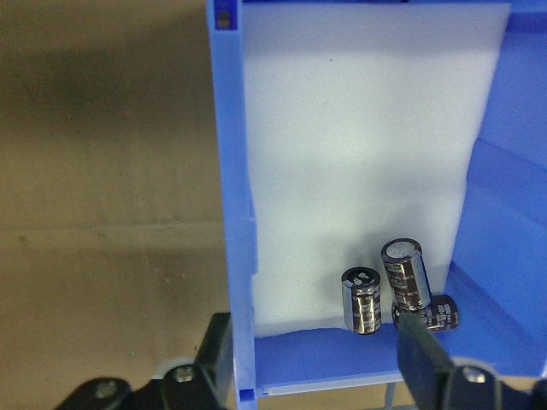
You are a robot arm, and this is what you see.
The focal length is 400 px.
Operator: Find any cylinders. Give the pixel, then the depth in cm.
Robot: column 402, row 283, 31.8 cm
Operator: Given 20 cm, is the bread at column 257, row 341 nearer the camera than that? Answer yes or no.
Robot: Bread not visible
